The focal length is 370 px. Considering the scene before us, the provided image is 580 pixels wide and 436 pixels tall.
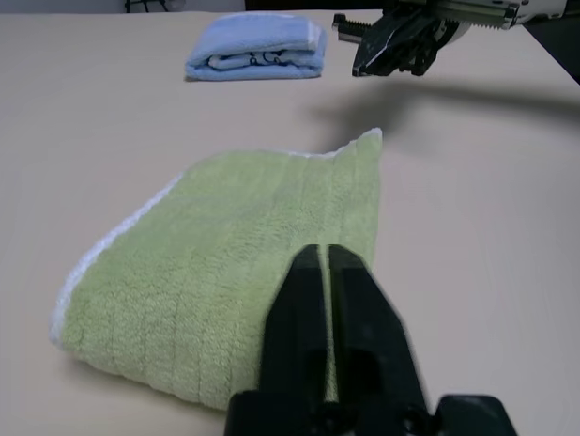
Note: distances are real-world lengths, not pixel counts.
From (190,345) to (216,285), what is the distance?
0.069 ft

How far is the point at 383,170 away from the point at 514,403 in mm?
178

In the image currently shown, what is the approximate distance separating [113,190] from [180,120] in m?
0.114

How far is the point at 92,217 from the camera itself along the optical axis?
10.44 inches

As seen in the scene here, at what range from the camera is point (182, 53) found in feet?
1.708

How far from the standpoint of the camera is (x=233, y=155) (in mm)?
202

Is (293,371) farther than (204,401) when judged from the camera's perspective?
No

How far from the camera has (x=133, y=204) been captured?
0.273 metres

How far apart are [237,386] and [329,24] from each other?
597 mm

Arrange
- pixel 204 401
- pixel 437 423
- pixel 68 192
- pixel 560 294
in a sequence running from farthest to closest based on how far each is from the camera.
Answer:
1. pixel 68 192
2. pixel 560 294
3. pixel 204 401
4. pixel 437 423

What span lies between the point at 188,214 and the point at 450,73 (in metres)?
0.379

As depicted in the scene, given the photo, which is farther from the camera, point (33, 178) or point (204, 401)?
point (33, 178)

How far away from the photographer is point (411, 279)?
211 millimetres

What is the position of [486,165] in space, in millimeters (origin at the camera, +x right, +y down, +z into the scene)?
(154, -41, 285)

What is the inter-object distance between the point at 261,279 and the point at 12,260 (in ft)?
0.674

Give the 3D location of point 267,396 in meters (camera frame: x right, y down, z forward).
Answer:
(-0.004, 0.031, 0.063)

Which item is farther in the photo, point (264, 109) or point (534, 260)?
point (264, 109)

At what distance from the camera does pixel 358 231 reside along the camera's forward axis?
0.154m

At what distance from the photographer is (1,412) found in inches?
6.54

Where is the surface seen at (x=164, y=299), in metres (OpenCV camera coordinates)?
(-0.043, 0.028, 0.125)

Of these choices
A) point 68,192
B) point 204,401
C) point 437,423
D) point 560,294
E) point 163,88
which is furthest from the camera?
point 163,88

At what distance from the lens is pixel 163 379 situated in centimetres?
12.7

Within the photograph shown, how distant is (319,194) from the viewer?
169 millimetres
